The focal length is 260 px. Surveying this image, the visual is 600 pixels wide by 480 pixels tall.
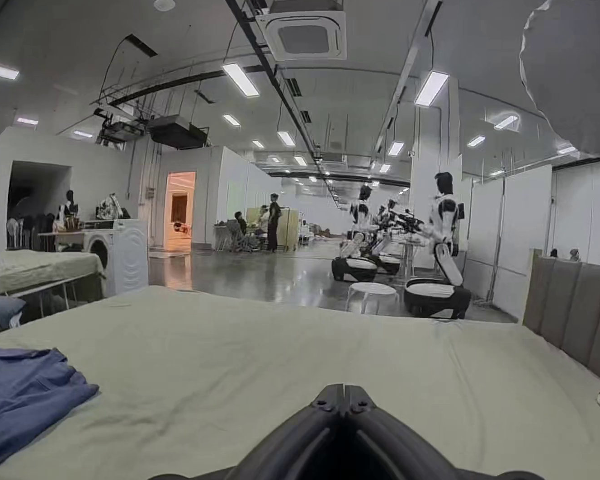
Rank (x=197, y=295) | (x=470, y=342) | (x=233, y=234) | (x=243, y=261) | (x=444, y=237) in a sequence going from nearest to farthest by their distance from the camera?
(x=470, y=342) → (x=197, y=295) → (x=444, y=237) → (x=243, y=261) → (x=233, y=234)

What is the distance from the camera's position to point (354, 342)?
2.438 ft

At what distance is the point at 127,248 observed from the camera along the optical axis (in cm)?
246.3

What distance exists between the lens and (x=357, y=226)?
3.980 meters

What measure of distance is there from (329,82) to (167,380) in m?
7.953

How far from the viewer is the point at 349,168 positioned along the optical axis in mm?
8709

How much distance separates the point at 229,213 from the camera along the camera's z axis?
7901 millimetres

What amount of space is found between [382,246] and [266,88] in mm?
5768

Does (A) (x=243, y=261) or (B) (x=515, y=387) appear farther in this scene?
(A) (x=243, y=261)

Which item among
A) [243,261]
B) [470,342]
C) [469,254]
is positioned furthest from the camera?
[243,261]

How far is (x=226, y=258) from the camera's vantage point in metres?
6.187

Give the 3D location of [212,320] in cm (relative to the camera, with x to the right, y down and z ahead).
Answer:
(-32.3, 27.6, 87.0)

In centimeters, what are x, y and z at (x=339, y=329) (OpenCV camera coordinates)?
(13.4, 31.0, 85.2)

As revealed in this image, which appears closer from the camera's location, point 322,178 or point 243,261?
point 243,261

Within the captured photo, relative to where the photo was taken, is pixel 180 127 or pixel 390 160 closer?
pixel 180 127

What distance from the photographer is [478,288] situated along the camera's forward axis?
314.7cm

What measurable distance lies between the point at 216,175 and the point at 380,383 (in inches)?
302.34

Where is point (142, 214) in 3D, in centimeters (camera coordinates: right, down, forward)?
(-482.0, -91.3, 704.0)

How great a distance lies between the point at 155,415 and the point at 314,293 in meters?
3.030

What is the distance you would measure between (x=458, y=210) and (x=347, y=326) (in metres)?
2.068

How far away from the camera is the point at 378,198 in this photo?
8.221 meters

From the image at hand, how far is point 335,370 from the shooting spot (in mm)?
566

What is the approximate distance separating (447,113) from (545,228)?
499.9cm
